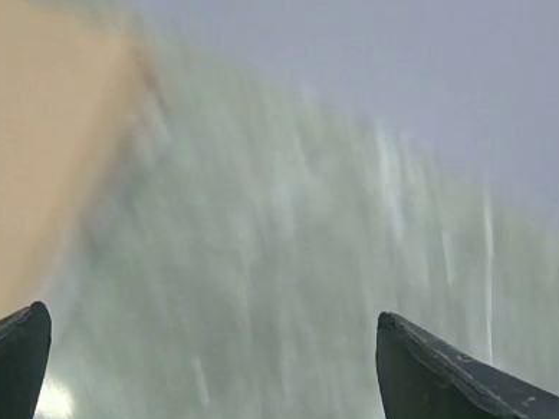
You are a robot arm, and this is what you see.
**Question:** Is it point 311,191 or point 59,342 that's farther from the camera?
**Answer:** Point 311,191

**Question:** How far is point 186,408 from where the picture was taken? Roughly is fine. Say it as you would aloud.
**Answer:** Three hundred eighty-six millimetres

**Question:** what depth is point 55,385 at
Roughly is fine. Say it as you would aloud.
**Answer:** Three hundred fifty-eight millimetres

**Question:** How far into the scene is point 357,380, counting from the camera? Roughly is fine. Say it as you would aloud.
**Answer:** Four hundred forty-seven millimetres

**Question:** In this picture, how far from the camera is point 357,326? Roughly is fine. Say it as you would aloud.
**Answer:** Four hundred sixty-seven millimetres

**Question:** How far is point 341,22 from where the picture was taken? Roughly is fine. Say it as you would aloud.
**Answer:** Four hundred forty-eight millimetres

